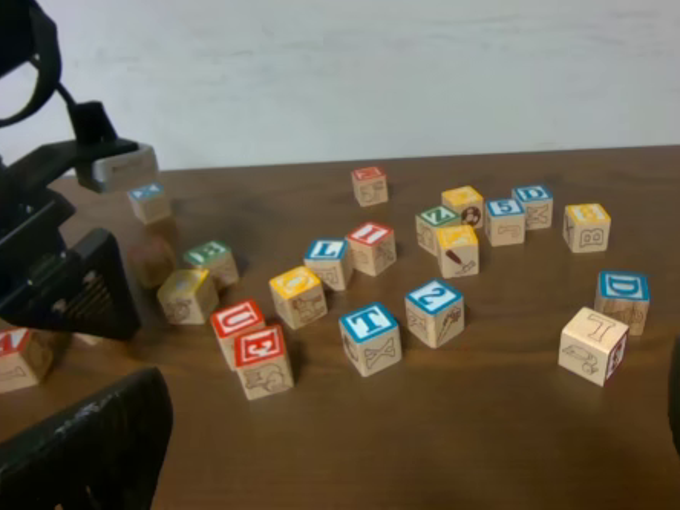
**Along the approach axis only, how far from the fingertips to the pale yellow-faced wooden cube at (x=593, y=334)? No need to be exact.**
approximately 7 inches

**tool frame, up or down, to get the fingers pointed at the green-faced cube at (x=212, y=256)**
down

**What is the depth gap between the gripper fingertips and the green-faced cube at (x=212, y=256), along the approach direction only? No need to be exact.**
approximately 11 inches

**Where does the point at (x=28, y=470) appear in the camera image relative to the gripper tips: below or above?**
below

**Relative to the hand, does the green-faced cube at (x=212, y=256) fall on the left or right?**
left

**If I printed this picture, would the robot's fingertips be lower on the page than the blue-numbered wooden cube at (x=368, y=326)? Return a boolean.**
true

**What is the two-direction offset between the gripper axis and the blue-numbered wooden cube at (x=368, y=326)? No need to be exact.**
left by 1 inch, then down by 5 inches

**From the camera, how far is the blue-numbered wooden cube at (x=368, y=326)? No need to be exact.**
approximately 12 inches

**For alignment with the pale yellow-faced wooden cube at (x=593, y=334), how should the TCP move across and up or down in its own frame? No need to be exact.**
right by 4 inches, then down by 4 inches

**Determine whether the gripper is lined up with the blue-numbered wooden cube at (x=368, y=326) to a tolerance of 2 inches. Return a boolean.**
false

